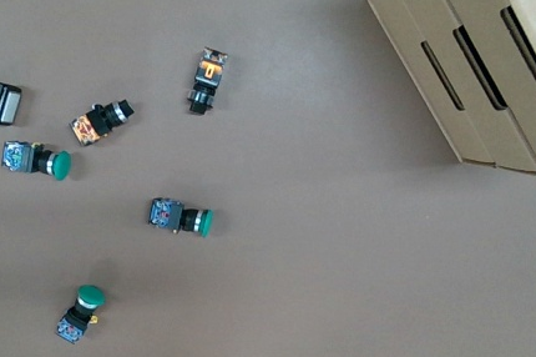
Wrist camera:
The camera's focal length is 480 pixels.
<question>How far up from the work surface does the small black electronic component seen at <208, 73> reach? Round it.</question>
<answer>The small black electronic component seen at <208, 73> rises 3cm from the work surface.</answer>
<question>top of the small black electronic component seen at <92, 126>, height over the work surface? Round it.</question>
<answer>Measured up from the work surface, the highest point of the small black electronic component seen at <92, 126> is at 3cm.</answer>
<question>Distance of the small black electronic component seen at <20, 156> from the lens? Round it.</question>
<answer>In camera coordinates, the small black electronic component seen at <20, 156> has a depth of 60cm.</answer>
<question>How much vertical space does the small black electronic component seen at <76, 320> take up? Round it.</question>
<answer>In this pose, the height of the small black electronic component seen at <76, 320> is 3cm.</answer>
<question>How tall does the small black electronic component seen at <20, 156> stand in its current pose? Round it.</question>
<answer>The small black electronic component seen at <20, 156> stands 3cm high.</answer>
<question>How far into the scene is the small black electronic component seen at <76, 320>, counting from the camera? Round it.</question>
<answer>The depth of the small black electronic component seen at <76, 320> is 66cm.</answer>
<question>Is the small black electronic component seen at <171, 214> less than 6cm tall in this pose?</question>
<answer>Yes.</answer>
